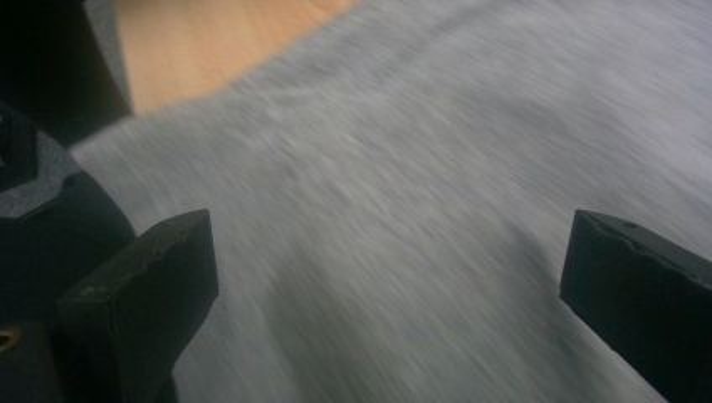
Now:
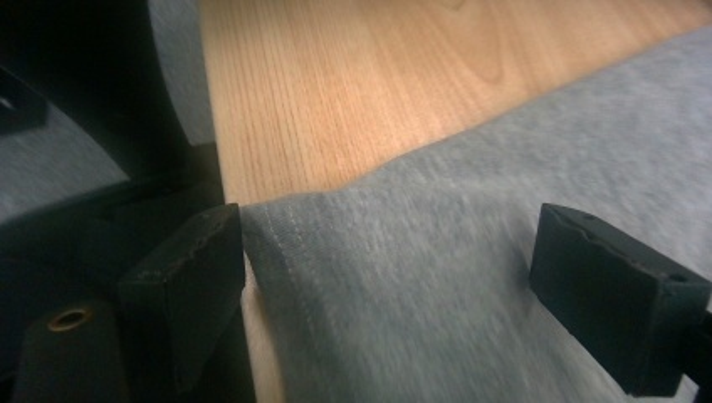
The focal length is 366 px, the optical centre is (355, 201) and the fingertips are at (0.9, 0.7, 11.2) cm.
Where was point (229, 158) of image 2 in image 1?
[141, 101]
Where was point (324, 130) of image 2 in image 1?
[209, 62]
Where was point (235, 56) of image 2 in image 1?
[141, 25]
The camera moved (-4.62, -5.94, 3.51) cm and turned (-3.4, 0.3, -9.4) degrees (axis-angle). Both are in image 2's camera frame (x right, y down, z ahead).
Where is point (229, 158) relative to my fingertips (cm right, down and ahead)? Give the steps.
Match in image 1: (141, 101)
Lens distortion: small
Corrected for the turn = (141, 101) rotated by (3.4, -0.3, 9.4) degrees = (155, 42)
Disparity in y = 42 − 158 = -116 px
Pixels from centre = 42 − 201 = -159 px
Depth = (focal length × move down − pixels from centre × move ahead) ÷ disparity = (366 × (-5.94) − (-159) × 3.51) ÷ (-116) = (-2174.04 − (-558.09)) ÷ (-116) = -1615.95 ÷ (-116) = 13.9 cm
Right of the camera = (x − centre x) × depth ÷ focal length = (229 − 355) × 13.9 ÷ 366 = -4.8 cm
Down from the camera = (y − centre y) × depth ÷ focal length = (158 − 201) × 13.9 ÷ 366 = -1.6 cm
Offset = (right, down, depth) − fingertips = (-4.8, -1.6, 13.9) − (0.9, 0.7, 11.2) = (-5.7, -2.3, 2.7) cm
Between the fingers? no
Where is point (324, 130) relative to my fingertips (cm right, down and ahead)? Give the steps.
Match in image 1: (209, 62)
Lens distortion: small
Corrected for the turn = (209, 62) rotated by (3.4, -0.3, 9.4) degrees = (230, 13)
Disparity in y = 13 − 130 = -117 px
Pixels from centre = 13 − 201 = -188 px
Depth = (focal length × move down − pixels from centre × move ahead) ÷ disparity = (366 × (-5.94) − (-188) × 3.51) ÷ (-117) = (-2174.04 − (-659.88)) ÷ (-117) = -1514.16 ÷ (-117) = 12.9 cm
Right of the camera = (x − centre x) × depth ÷ focal length = (324 − 355) × 12.9 ÷ 366 = -1.1 cm
Down from the camera = (y − centre y) × depth ÷ focal length = (130 − 201) × 12.9 ÷ 366 = -2.5 cm
Offset = (right, down, depth) − fingertips = (-1.1, -2.5, 12.9) − (0.9, 0.7, 11.2) = (-2.0, -3.2, 1.7) cm
Between the fingers? no
